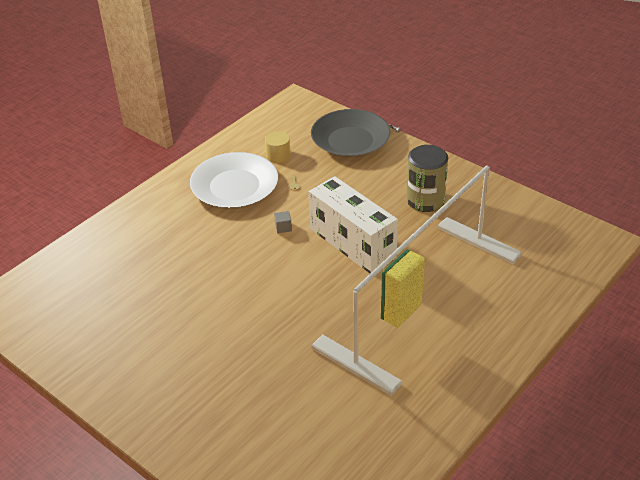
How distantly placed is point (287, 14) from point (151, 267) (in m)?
2.449

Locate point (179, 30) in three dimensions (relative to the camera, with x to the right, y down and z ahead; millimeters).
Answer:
(-579, -863, 3834)

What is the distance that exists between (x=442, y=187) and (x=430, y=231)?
0.283ft

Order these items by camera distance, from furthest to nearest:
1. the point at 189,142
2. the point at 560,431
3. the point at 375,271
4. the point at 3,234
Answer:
the point at 189,142, the point at 3,234, the point at 560,431, the point at 375,271

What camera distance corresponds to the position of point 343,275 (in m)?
1.647

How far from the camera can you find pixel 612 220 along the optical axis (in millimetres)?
2885

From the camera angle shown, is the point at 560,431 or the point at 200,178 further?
the point at 560,431

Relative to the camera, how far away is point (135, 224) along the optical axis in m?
1.766

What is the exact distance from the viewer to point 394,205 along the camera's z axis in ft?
5.857

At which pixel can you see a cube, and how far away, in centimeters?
[283, 222], 171.8 centimeters

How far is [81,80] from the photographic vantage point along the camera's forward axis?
3572mm

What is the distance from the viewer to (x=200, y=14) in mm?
3929

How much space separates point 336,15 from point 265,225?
2329 mm

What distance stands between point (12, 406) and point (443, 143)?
164.5cm

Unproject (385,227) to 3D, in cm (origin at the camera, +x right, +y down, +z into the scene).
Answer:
(11.3, -2.2, 160.2)

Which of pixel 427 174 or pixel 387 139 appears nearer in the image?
pixel 427 174

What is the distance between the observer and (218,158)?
1883 mm

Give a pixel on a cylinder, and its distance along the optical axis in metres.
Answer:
(277, 147), 1.867 metres

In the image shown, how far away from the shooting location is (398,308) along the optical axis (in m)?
1.447
